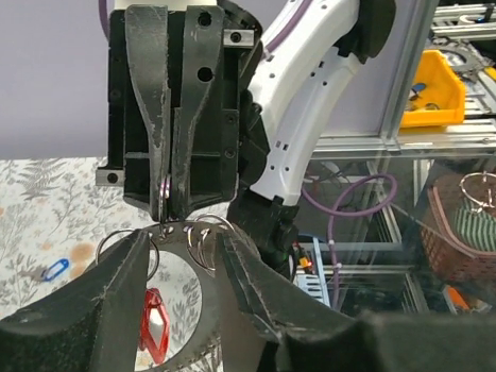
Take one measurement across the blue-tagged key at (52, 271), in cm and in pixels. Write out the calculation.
Physical span ≈ 4.7 cm
Edge pixels: (43, 278), (68, 261)
Apparent span = √((68 − 43)² + (278 − 261)²) = 30 px
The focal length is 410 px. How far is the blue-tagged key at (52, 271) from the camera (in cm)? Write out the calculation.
Distance from the camera = focal length × physical span ÷ apparent span = 410 × 4.7 ÷ 30 = 64.2 cm
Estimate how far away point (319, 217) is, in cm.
68.6
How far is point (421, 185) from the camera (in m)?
0.89
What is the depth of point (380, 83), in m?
0.74
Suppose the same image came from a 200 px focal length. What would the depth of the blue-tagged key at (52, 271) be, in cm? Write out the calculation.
Distance from the camera = focal length × physical span ÷ apparent span = 200 × 4.7 ÷ 30 = 31.3 cm
